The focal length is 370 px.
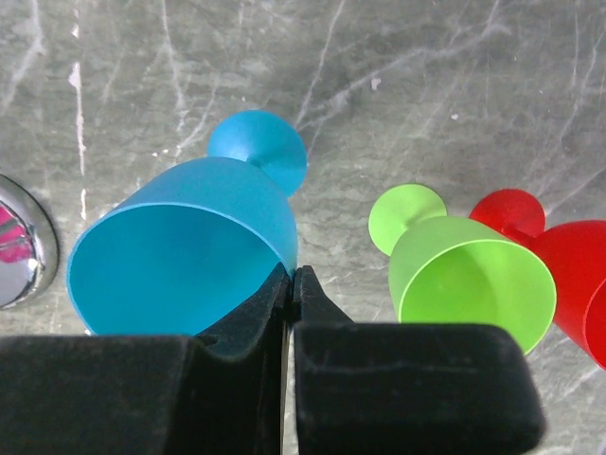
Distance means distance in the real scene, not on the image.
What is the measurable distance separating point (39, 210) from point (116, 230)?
0.890ft

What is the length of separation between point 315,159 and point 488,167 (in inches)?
6.24

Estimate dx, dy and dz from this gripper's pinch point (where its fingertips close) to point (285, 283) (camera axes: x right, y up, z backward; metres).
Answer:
(-0.005, -0.002, 0.028)

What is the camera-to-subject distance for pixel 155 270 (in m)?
0.17

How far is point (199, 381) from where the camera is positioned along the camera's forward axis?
37 mm

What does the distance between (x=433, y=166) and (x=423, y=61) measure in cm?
9.1

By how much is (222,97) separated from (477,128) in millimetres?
228

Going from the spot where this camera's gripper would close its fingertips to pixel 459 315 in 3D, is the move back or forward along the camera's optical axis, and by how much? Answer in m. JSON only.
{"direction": "forward", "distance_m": 0.104}

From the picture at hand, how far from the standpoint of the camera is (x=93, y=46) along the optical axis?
0.32 m

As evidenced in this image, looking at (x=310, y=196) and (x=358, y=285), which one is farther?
(x=358, y=285)

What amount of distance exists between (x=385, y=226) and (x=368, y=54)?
0.15 meters

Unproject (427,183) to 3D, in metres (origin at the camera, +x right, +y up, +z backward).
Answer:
(0.109, 0.038, -0.345)

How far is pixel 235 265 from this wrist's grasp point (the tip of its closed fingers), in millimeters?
61

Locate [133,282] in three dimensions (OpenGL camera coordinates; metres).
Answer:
(-0.077, -0.025, -0.162)

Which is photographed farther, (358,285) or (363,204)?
(358,285)

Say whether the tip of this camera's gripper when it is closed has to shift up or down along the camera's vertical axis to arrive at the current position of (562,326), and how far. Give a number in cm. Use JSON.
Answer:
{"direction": "down", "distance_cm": 4.5}

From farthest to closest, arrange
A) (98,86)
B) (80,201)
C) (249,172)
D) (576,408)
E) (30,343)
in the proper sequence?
(576,408) > (80,201) > (98,86) > (249,172) > (30,343)

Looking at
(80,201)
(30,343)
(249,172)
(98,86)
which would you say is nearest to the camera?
(30,343)

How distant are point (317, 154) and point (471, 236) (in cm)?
17.9

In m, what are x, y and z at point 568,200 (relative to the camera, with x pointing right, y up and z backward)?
(0.244, 0.023, -0.348)

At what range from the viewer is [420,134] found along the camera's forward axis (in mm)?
332

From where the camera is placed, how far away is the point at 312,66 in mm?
318

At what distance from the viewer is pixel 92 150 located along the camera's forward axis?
1.122 feet

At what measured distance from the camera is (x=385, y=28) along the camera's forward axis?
0.31m

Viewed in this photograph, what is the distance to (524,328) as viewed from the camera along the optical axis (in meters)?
0.21

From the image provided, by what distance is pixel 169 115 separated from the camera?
1.088ft

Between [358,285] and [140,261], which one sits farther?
[358,285]
